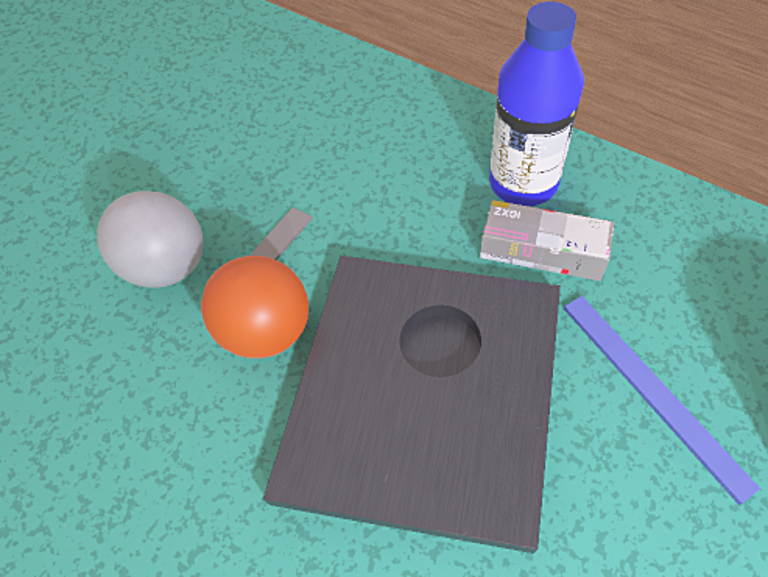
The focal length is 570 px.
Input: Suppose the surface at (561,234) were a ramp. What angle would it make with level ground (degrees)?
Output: 0
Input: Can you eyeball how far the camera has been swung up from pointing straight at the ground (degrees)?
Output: 34
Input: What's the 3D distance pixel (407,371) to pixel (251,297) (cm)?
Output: 10.6
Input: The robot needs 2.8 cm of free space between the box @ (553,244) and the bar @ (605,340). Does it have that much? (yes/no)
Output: no
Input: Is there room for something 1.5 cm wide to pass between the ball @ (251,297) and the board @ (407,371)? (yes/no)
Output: no
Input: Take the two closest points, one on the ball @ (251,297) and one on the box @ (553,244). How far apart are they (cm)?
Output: 13.0
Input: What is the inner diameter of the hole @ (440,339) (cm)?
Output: 5.4
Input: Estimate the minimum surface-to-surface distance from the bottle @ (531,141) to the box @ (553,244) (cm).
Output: 2.2
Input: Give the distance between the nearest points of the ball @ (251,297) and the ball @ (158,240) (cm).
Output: 3.3
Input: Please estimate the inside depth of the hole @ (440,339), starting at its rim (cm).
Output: 1.4
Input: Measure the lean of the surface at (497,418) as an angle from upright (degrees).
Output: 90
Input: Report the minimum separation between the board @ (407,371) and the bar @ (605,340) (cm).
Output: 0.6
